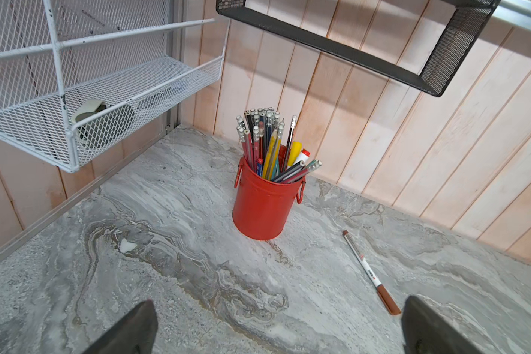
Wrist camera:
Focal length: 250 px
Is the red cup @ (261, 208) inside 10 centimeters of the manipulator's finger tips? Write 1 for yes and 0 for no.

0

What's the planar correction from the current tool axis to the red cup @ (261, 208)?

left 2.4 centimeters / down 12.5 centimeters

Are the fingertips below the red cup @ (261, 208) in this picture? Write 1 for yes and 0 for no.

1

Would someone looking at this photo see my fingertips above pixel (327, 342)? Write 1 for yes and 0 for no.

1

